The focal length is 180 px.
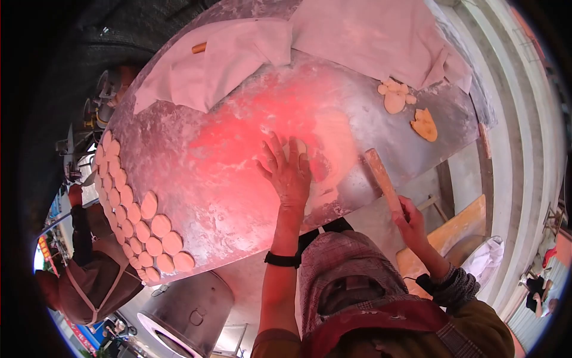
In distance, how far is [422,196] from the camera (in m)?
1.107

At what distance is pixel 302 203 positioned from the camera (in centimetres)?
37.7

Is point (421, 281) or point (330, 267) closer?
point (421, 281)

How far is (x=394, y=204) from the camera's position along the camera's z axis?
14.29 inches

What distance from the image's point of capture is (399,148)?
1.306ft

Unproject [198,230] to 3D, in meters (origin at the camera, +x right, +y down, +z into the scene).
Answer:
(-0.329, 0.127, 0.501)

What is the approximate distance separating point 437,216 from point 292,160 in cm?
132.5

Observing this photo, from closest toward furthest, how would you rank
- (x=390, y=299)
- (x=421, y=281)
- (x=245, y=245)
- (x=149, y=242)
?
(x=390, y=299) → (x=421, y=281) → (x=245, y=245) → (x=149, y=242)

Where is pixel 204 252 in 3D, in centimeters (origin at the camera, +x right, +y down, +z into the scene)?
(-32.4, 21.0, 52.1)

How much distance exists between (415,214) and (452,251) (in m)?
0.749

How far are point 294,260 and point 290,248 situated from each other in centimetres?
3.4

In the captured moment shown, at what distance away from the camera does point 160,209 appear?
509 mm

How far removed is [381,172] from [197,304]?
1755mm

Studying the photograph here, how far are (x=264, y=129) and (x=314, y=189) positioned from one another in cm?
19.0

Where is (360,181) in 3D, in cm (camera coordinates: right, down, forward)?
(14.2, -1.9, 42.8)

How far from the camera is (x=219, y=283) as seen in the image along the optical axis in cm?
155.3

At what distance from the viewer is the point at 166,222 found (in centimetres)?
51.8

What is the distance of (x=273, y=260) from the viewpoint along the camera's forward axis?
33.8 centimetres

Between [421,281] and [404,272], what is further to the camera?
[404,272]

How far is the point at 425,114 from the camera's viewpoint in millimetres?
353

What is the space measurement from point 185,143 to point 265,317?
1.608 ft

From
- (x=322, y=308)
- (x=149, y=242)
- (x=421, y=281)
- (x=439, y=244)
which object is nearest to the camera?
(x=421, y=281)

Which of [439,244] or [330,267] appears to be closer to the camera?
[330,267]
